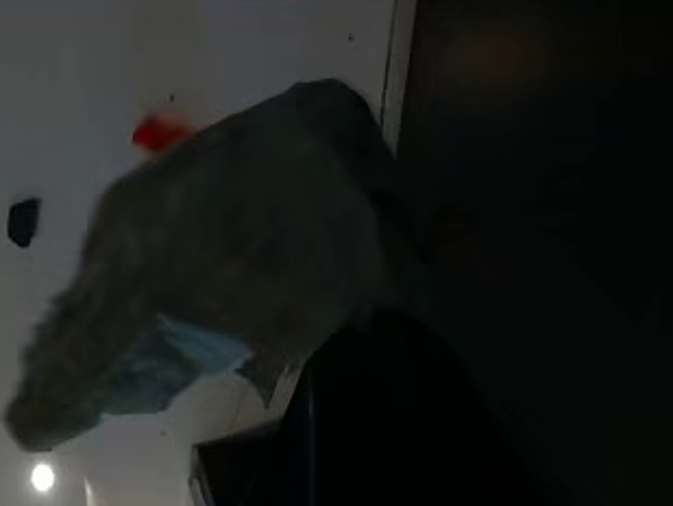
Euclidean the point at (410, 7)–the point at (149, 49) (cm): 19.3
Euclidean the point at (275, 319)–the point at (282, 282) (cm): 0.6
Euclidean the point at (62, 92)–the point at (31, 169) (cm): 5.9
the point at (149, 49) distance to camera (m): 0.589
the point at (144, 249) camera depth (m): 0.152
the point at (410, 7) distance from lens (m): 0.642
